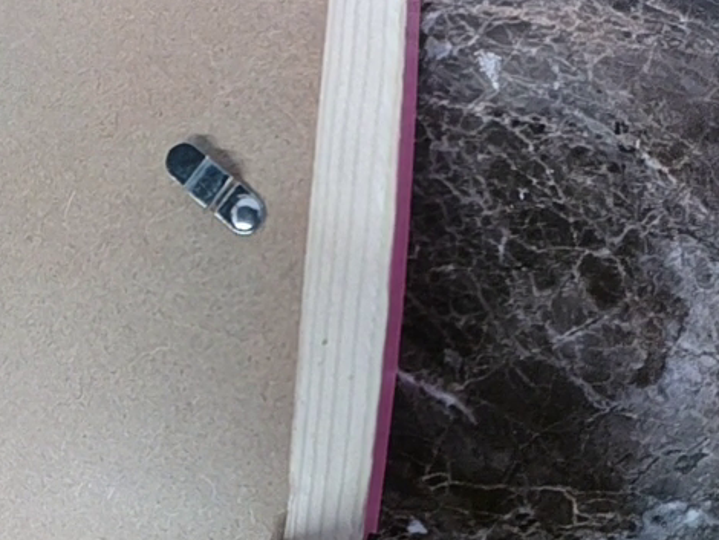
The range from the camera to the spot at (x=20, y=221) is 119 mm.
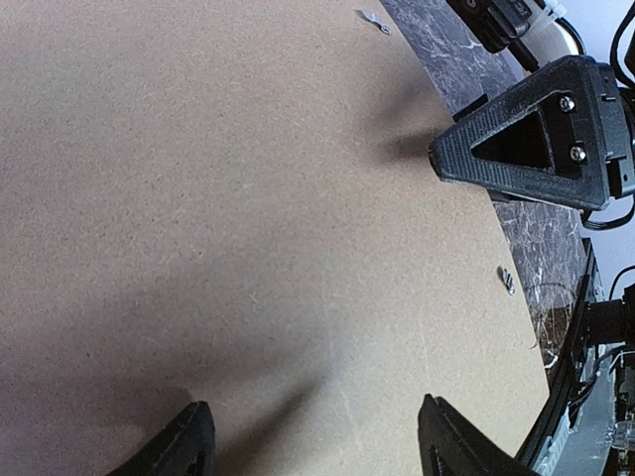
The range from the camera to the spot at (x=317, y=101) is 139 mm.
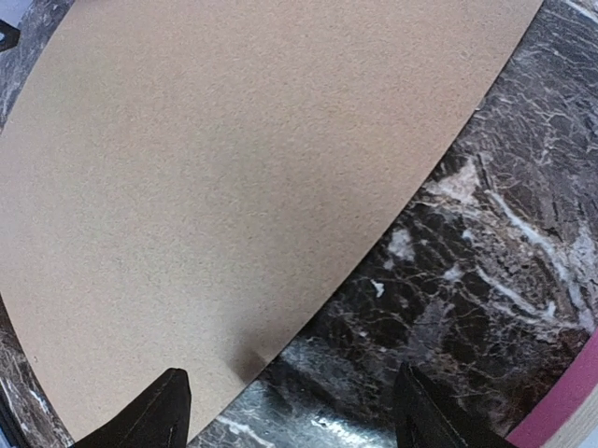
The range from the camera to the spot at (x=276, y=179) is 111 mm.
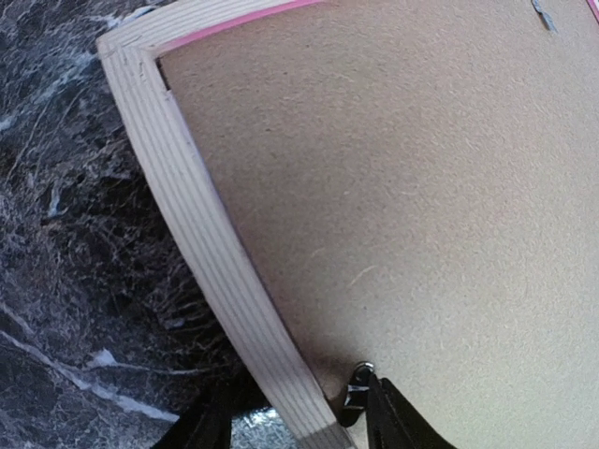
The range from the camera to the spot at (x=407, y=271) is 98 mm.
